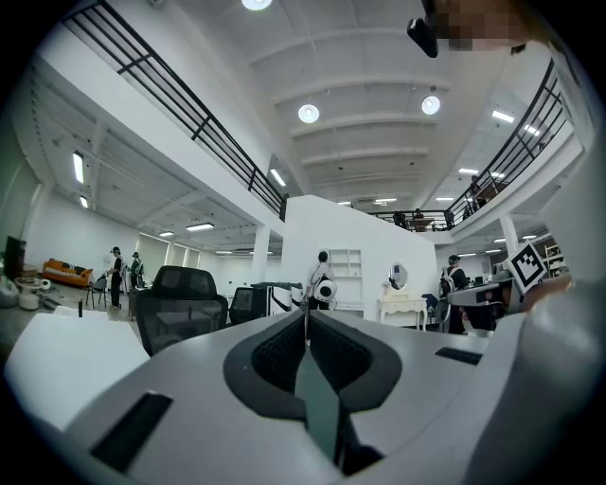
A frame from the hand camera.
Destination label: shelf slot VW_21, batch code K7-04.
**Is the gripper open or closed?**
It looks closed or nearly closed, with its tips together.

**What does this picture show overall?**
A wide fisheye view from a gripper camera shows a large white two-level indoor space with railings, ceiling lights, furniture and several people in the background.

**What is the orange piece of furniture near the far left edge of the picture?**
It is a sofa.

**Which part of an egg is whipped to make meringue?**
The egg white

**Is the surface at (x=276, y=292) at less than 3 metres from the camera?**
yep

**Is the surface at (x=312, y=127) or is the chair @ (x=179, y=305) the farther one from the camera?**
the surface at (x=312, y=127)

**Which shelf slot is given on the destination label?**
The shelf slot is VW_21.

